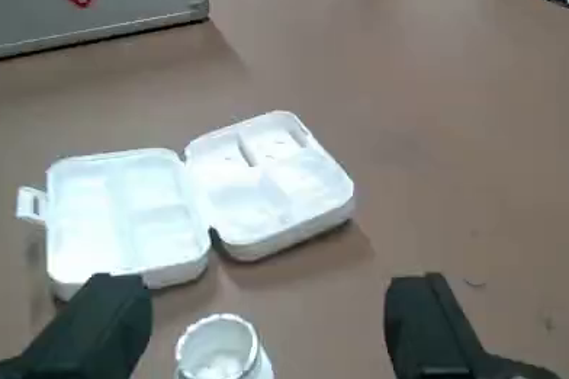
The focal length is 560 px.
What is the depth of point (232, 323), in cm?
18.6
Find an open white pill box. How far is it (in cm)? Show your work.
Location: (193, 196)
Endpoints: (47, 238), (343, 171)
Size in pixels = sqrt((343 - 47)**2 + (238 - 171)**2) = 303 px
Actual size ~ 15.2 cm
Distance from the camera = focal length * actual size / size in pixels = 560 * 15.2 / 303 = 28.1 cm
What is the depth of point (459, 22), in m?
0.56
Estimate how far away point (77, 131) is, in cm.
41.0
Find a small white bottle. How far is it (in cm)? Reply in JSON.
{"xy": [222, 373], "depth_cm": 17.9}
